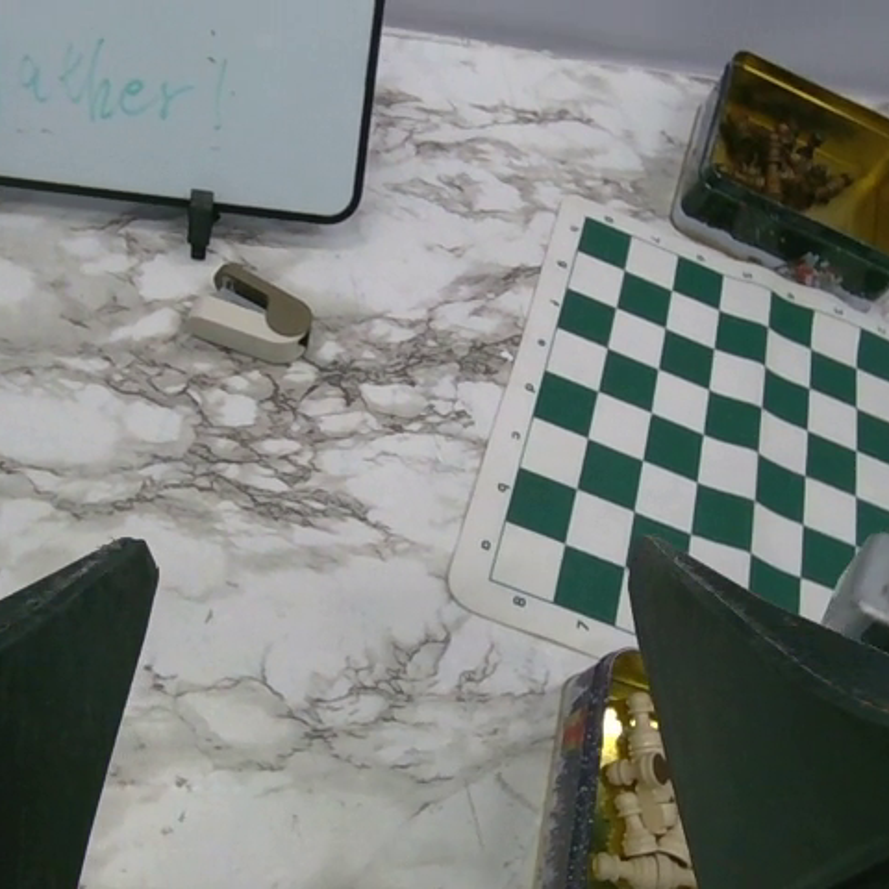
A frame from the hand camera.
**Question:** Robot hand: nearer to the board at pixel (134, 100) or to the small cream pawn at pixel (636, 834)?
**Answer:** Looking at the board at pixel (134, 100) and the small cream pawn at pixel (636, 834), the one closer to the robot's fingers is the small cream pawn.

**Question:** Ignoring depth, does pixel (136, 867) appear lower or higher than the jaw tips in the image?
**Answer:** In the image, pixel (136, 867) appears lower than the jaw tips.

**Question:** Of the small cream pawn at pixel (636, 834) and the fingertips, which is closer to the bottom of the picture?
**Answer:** The small cream pawn at pixel (636, 834) is nearer the bottom of the picture than the fingertips.

